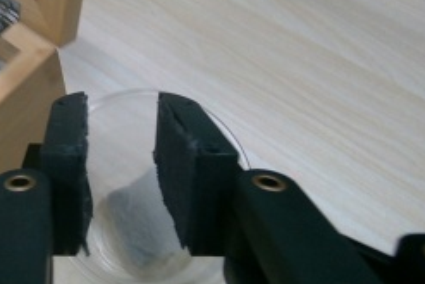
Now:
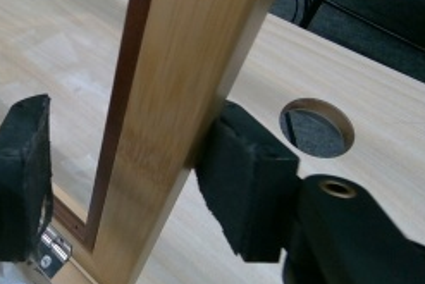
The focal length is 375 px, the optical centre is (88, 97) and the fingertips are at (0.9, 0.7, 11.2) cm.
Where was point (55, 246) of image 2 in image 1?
[7, 14]
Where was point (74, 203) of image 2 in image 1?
out of view
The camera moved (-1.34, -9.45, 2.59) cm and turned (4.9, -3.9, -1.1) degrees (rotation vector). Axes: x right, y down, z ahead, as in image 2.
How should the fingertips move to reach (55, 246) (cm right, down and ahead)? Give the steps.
Match in image 1: (7, 14)
Lens distortion: small
Corrected for the turn = (7, 14) rotated by (-4.9, 3.9, 1.1) degrees = (36, 47)
Parallax in y = 47 - 246 = -199 px
Pixels from centre = 47 - 97 = -50 px
Depth = (focal length × move down - pixels from centre × move ahead) / parallax = (375 × (-9.45) - (-50) × 2.59) / (-199) = (-3543.75 - (-129.5)) / (-199) = -3414.25 / (-199) = 17.2 cm
Right of the camera = (x - centre x) × depth / focal length = (55 - 88) × 17.2 / 375 = -1.5 cm
Down from the camera = (y - centre y) × depth / focal length = (246 - 97) × 17.2 / 375 = 6.8 cm
From the fingertips = (right, down, depth) - fingertips = (-1.5, 6.8, 17.2) - (0.9, 0.7, 11.2) = (-2.4, 6.1, 6.0) cm
Between the fingers? no
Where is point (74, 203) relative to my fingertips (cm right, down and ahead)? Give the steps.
Match in image 1: out of view, so can't triangulate
Depth ≈ 16.1 cm
Right of the camera = (x - centre x) × depth / focal length = (74 - 88) × 16.1 / 375 = -0.6 cm
Down from the camera = (y - centre y) × depth / focal length = (203 - 97) × 16.1 / 375 = 4.6 cm
From the fingertips = (right, down, depth) - fingertips = (-0.6, 4.6, 16.1) - (0.9, 0.7, 11.2) = (-1.5, 3.9, 4.9) cm
Between the fingers? no
